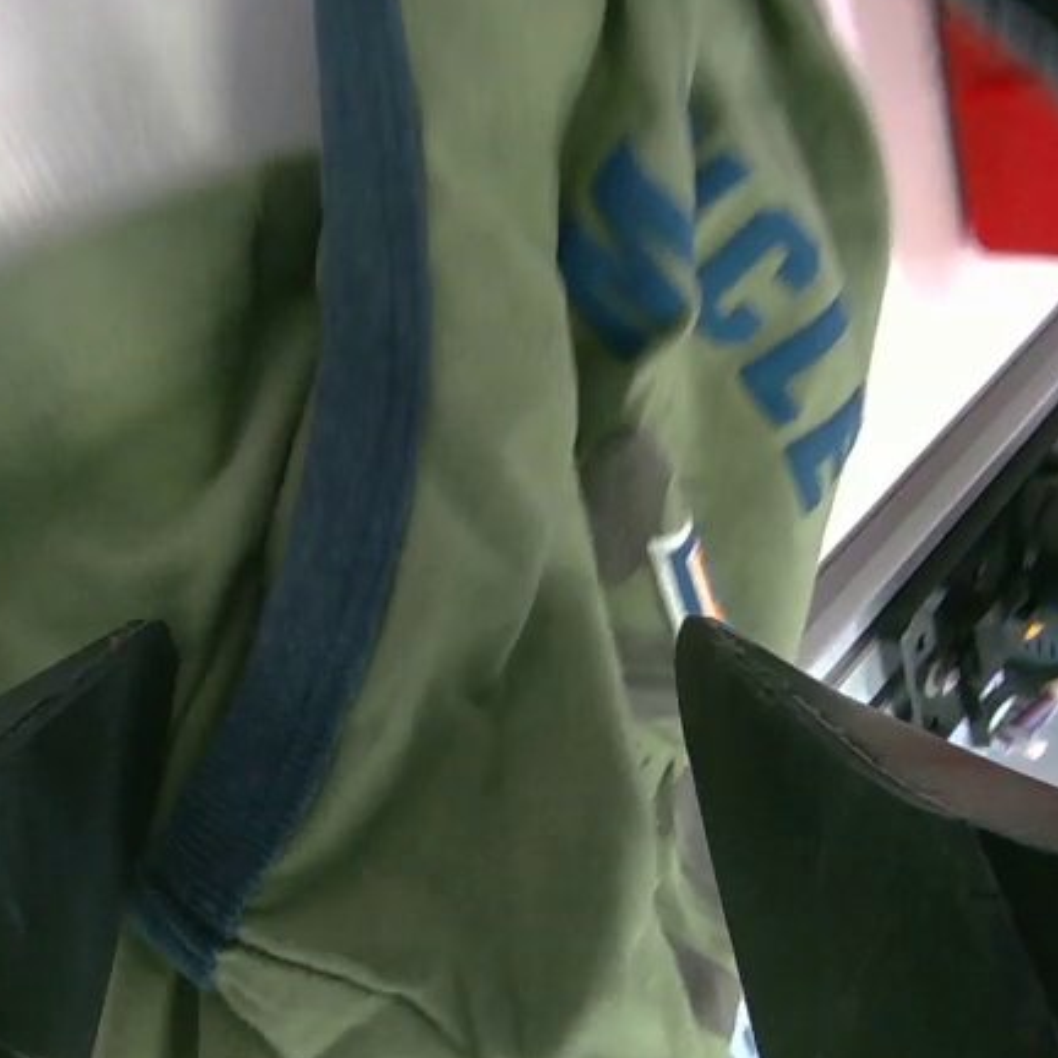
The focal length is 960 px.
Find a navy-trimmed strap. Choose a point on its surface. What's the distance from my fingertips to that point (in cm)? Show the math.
Where the fingertips would meet: pixel (420, 646), depth ≈ 14.9 cm
Navy-trimmed strap: pixel (241, 809), depth ≈ 12.8 cm
Forward = object depth - fingertip depth = 12.8 - 14.9 = -2.1 cm
Right of the fingertips ≈ -2.4 cm
Down from the fingertips ≈ 1.9 cm
Total distance = √(forward² + right² + down²) = √((-2.1)² + (-2.4)² + 1.9²) = 3.7 cm
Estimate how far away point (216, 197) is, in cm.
15.8
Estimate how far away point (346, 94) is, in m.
0.13
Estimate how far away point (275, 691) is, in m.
0.13
